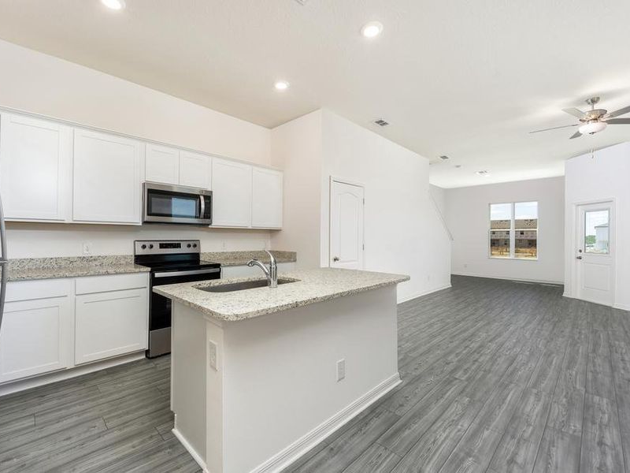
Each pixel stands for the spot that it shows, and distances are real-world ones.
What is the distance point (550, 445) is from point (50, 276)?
3.83 meters

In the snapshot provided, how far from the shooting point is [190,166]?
137 inches

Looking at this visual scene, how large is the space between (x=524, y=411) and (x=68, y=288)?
12.4 feet

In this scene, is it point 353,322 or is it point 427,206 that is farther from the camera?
point 427,206

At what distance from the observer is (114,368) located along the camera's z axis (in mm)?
2728

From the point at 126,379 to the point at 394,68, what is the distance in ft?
13.1

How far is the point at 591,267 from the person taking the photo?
5.88 metres

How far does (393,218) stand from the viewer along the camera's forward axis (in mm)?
5435

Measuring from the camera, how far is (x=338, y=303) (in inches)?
77.9

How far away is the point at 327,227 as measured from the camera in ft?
13.3

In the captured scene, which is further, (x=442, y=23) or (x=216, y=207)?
(x=216, y=207)

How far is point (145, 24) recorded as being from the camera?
239cm

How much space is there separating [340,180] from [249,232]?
1.61 metres

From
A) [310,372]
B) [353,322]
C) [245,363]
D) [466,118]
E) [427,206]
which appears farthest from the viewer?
[427,206]

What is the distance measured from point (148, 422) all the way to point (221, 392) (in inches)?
41.1

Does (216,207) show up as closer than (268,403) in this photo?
No

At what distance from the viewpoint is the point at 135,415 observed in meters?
2.03

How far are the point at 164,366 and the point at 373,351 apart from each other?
2.04 metres

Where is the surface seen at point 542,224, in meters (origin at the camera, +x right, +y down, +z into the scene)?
(6.48, -0.34, 8.29)

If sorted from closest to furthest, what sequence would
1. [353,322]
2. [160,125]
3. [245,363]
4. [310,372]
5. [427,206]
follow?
[245,363]
[310,372]
[353,322]
[160,125]
[427,206]

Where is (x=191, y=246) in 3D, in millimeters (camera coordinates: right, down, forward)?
(-1625, 131, 3750)

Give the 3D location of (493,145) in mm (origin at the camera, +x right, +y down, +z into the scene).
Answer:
(3422, -1746, 5585)

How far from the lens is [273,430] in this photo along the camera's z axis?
1.60 meters
